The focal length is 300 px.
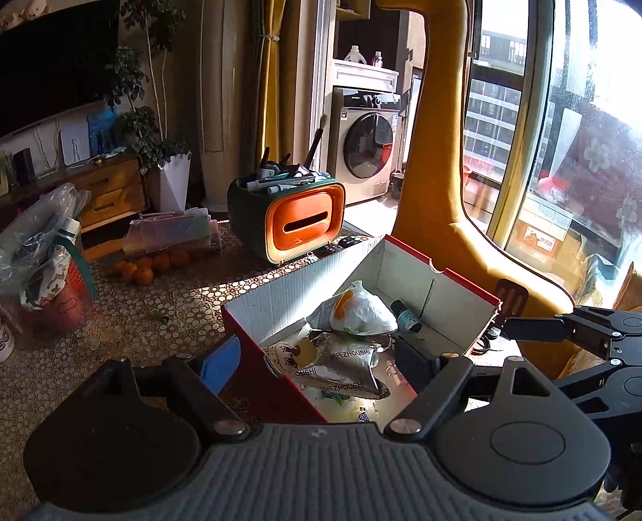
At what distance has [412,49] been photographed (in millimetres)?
1816

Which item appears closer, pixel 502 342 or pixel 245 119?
pixel 502 342

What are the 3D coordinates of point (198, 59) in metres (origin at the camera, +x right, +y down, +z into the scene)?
(-0.668, -1.173, 1.298)

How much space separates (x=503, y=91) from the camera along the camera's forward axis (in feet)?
6.131

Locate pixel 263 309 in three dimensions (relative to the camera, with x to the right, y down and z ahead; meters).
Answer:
(-0.066, 0.052, 0.357)

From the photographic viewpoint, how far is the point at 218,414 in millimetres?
64

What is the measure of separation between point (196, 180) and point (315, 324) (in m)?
1.734

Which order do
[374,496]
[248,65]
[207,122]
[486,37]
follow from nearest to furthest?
[374,496] → [248,65] → [207,122] → [486,37]

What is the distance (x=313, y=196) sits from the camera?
0.525 metres

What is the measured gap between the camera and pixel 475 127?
2276 mm

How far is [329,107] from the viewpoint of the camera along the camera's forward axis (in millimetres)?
1604

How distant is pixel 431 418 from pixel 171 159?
175.9 centimetres

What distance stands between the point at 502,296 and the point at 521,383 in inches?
14.96

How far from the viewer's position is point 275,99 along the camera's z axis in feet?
4.798

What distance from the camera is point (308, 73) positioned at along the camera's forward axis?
4.547ft

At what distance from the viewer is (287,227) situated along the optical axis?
517 mm

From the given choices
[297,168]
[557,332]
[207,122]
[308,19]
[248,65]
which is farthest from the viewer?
[207,122]

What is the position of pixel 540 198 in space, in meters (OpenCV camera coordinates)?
(1.634, -0.498, 1.712)

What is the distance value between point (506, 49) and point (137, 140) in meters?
2.844

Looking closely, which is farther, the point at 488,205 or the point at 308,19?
the point at 488,205

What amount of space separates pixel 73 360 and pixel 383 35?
2.524m

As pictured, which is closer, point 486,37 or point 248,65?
point 248,65

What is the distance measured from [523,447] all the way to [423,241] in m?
0.756
